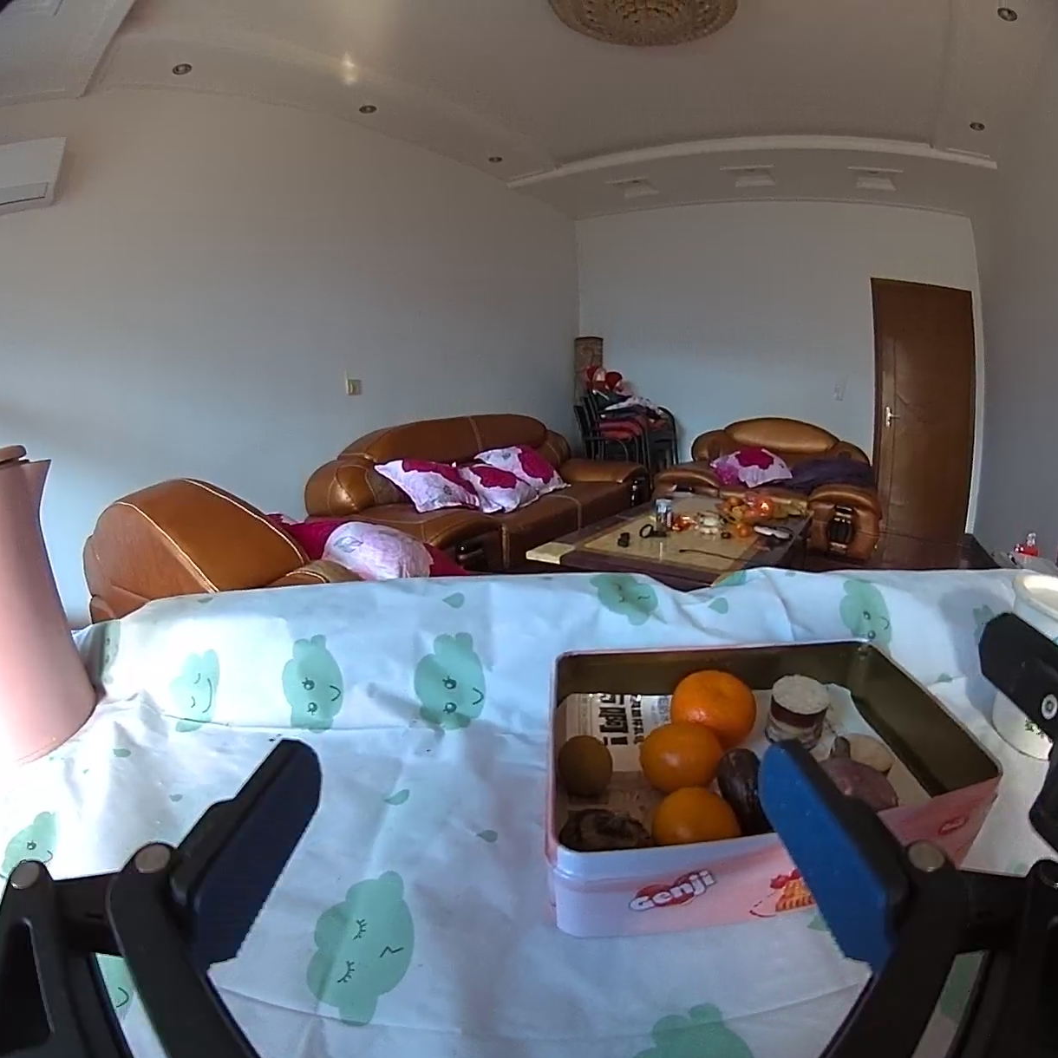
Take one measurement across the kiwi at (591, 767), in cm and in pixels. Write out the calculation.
Real size ≈ 2.7 cm
Edge pixels: (556, 767), (612, 767)
Apparent size = 612 − 556 = 56 px
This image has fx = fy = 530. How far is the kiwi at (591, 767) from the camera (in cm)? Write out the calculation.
Distance from the camera = focal length × real size / apparent size = 530 × 2.7 / 56 = 25.6 cm
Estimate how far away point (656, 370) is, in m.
4.203
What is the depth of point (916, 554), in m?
3.144
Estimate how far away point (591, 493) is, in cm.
317.6
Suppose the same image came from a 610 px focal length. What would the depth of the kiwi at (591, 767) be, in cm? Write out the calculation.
Distance from the camera = focal length × real size / apparent size = 610 × 2.7 / 56 = 29.4 cm
